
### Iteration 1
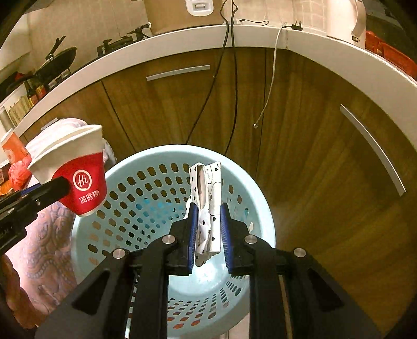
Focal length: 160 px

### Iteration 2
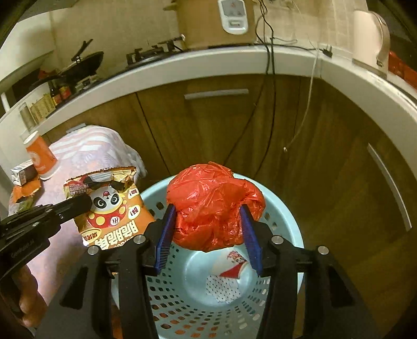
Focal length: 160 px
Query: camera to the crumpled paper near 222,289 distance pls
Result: 30.4 cm
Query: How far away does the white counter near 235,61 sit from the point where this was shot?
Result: 26.6 cm
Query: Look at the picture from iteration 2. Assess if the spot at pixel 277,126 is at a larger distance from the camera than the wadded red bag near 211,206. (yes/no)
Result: Yes
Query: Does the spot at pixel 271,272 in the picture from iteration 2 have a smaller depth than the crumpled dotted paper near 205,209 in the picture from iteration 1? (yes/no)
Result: Yes
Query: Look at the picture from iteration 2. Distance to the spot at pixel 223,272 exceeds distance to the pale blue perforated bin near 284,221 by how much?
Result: 13.3 cm
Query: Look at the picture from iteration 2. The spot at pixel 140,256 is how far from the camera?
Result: 6.6 cm
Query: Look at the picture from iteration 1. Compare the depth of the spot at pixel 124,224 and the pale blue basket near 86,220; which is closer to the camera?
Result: The pale blue basket near 86,220
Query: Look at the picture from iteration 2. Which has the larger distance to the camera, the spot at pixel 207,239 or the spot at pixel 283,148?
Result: The spot at pixel 283,148
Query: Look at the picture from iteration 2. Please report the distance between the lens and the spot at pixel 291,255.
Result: 6.3 cm
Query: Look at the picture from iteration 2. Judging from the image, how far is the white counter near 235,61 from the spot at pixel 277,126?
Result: 19.8 cm
